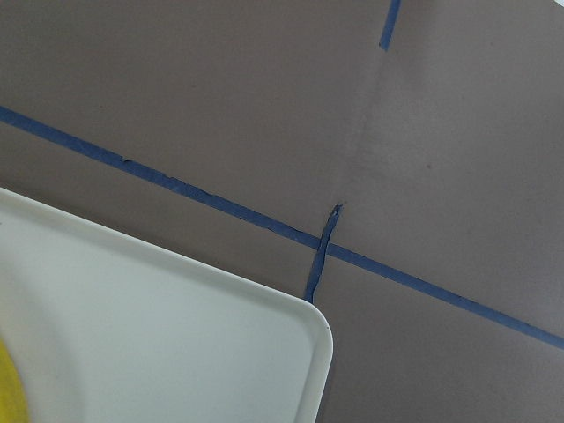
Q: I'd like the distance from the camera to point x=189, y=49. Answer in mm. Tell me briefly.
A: I'd say 331 millimeters.
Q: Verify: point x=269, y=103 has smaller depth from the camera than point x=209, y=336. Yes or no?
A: no
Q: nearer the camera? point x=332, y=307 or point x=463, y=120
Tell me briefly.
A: Point x=332, y=307 is nearer the lens.
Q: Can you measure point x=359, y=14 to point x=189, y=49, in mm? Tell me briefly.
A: That's roughly 173 millimeters.
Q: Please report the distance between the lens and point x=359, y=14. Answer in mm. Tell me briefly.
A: Somewhere near 394 millimeters.
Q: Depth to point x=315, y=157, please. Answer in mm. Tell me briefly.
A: About 349 millimeters from the camera.
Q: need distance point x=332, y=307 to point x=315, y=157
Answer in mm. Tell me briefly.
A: Close to 126 millimeters.
